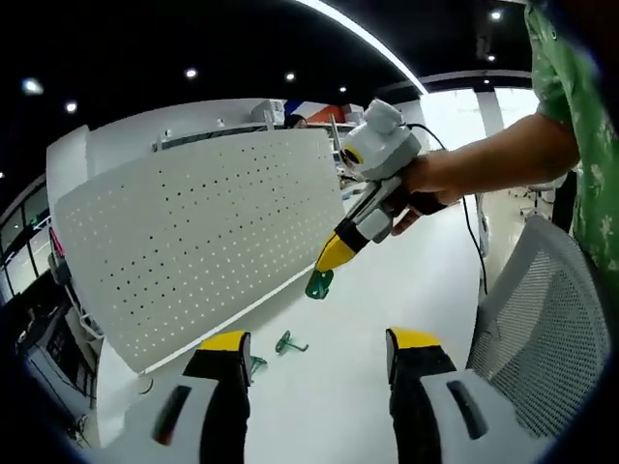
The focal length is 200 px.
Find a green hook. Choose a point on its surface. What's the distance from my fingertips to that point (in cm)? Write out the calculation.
Where the fingertips would meet: pixel (310, 315), depth ≈ 12.4 cm
Green hook: pixel (317, 283), depth ≈ 23.2 cm
Ahead = object depth - fingertip depth = 23.2 - 12.4 = 10.8 cm
Right of the fingertips ≈ 0.6 cm
Down from the fingertips ≈ 0.4 cm
Distance = √(ahead² + right² + down²) = √(10.8² + 0.6² + 0.4²) = 10.8 cm
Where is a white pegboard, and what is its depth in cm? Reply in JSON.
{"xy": [199, 241], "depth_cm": 33.9}
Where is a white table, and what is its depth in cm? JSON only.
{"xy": [387, 281], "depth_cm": 40.5}
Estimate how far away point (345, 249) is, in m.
0.211
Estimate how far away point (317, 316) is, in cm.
35.9
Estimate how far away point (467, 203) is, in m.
0.718
